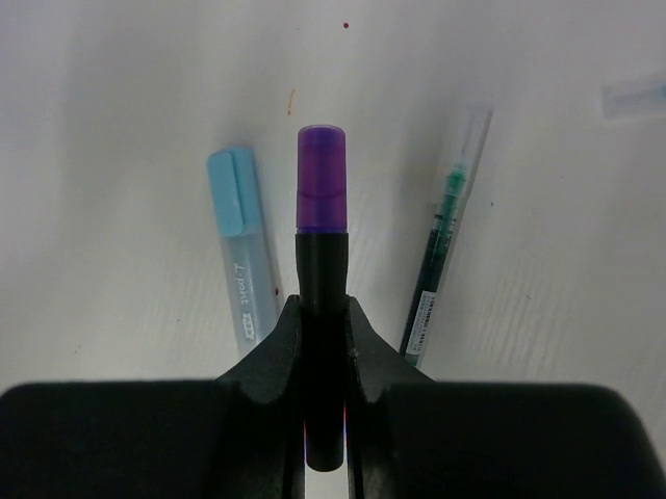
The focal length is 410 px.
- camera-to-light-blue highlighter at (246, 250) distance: 8 inches
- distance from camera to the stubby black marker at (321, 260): 5 inches
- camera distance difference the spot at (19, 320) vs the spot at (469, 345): 3 inches
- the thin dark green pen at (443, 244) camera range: 7 inches
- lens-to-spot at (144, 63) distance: 9 inches
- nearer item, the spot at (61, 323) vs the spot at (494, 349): the spot at (494, 349)
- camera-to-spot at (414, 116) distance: 7 inches
